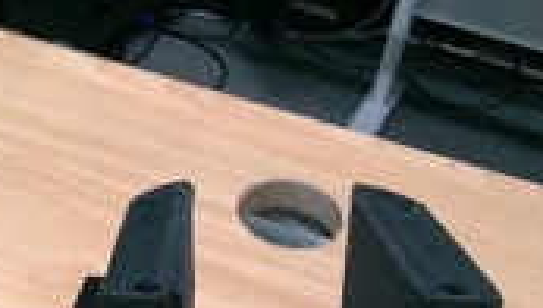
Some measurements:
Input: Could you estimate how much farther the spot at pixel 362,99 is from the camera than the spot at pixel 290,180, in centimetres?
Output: 137.8
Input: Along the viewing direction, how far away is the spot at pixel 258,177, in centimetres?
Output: 33.9
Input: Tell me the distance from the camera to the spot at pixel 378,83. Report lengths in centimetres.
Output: 158.7
